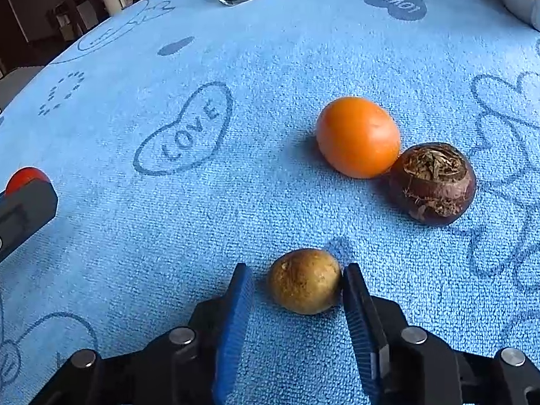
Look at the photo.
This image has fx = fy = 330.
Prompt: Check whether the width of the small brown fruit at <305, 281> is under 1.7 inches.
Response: Yes

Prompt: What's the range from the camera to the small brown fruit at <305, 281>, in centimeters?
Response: 11.2 centimeters

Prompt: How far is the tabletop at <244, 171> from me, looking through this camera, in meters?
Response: 0.172 meters

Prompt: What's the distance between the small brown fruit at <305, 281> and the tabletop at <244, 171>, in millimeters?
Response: 78 millimeters

